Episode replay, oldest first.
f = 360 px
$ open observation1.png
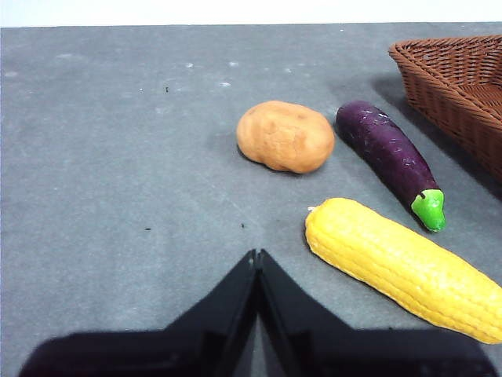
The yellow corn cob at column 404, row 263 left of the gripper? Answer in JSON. {"result": false}
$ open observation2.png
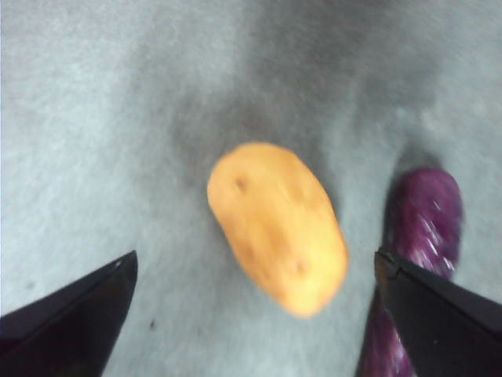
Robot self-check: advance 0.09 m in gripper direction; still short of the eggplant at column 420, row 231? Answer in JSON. {"result": false}
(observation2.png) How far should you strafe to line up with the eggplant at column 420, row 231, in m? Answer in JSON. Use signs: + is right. {"right_m": 0.095}
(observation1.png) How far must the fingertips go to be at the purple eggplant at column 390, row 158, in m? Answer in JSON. {"result_m": 0.221}
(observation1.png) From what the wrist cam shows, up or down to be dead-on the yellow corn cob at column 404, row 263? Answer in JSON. {"result": "down"}
